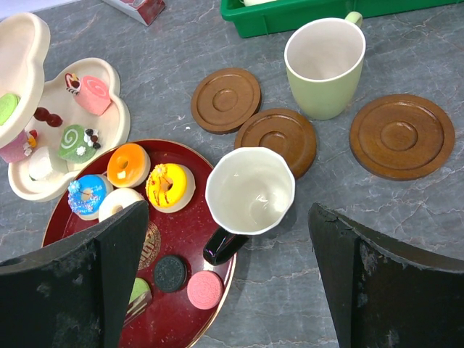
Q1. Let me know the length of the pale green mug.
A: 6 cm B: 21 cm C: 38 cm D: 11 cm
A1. D

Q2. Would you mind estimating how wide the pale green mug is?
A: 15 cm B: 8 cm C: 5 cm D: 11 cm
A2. B

